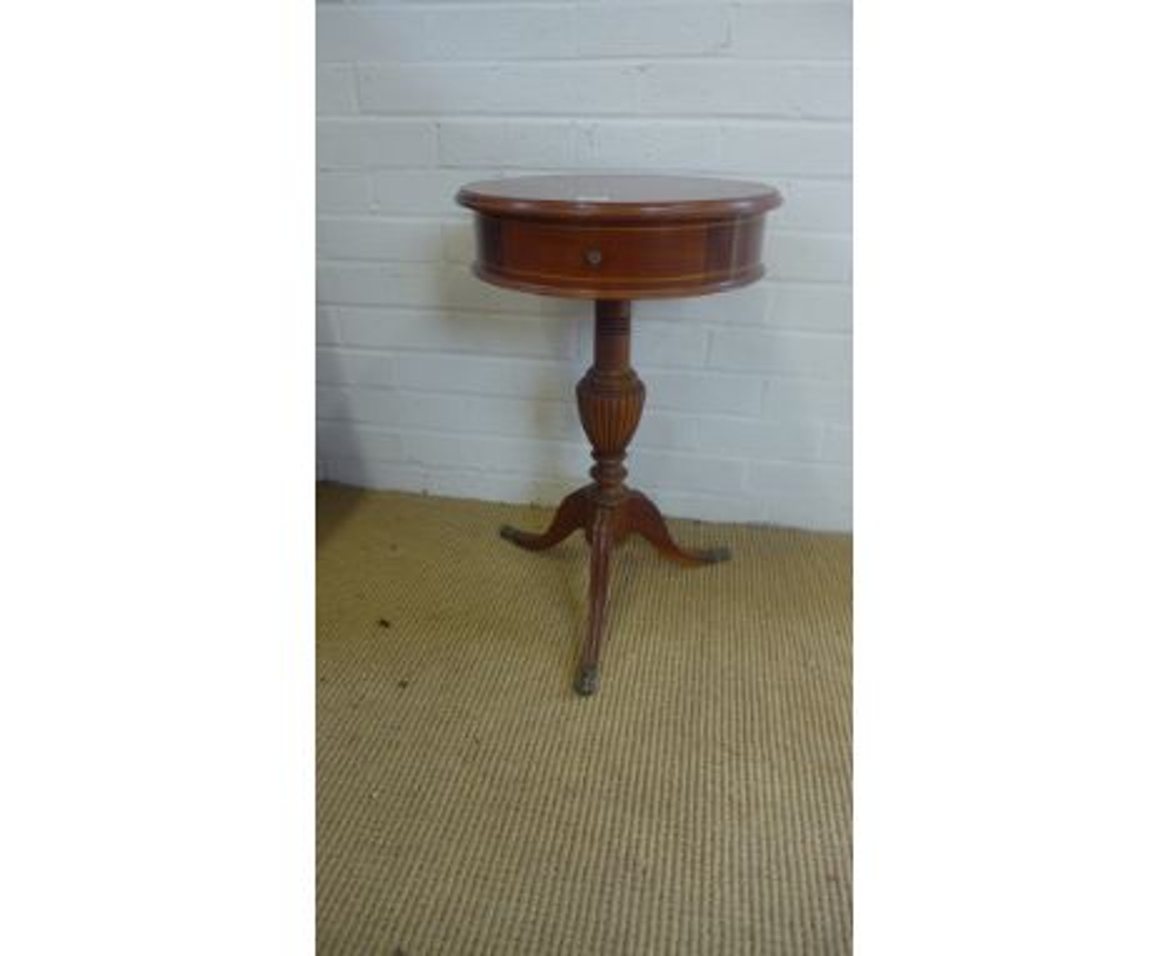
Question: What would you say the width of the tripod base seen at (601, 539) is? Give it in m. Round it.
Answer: 0.3 meters

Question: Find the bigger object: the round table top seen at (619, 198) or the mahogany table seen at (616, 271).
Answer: the mahogany table

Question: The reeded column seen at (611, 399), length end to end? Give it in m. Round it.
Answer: 0.3 meters

